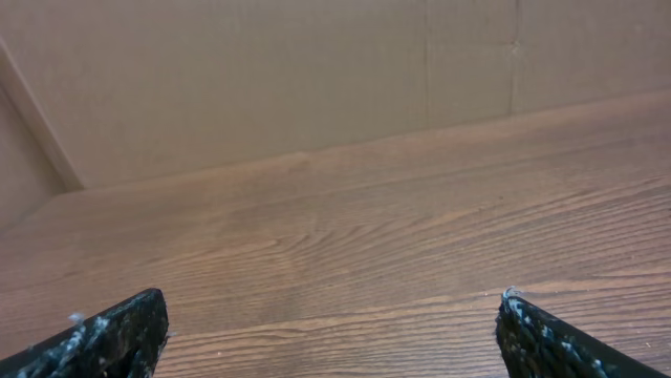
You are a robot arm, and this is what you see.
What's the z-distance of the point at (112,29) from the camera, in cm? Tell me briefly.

52.4 centimetres or so.

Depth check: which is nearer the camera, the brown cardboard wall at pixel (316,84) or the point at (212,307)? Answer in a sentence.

That would be the point at (212,307).

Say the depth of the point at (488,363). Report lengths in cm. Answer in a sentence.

Its depth is about 24.0 centimetres.

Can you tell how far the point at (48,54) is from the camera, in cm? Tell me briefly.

53.8 centimetres, roughly.

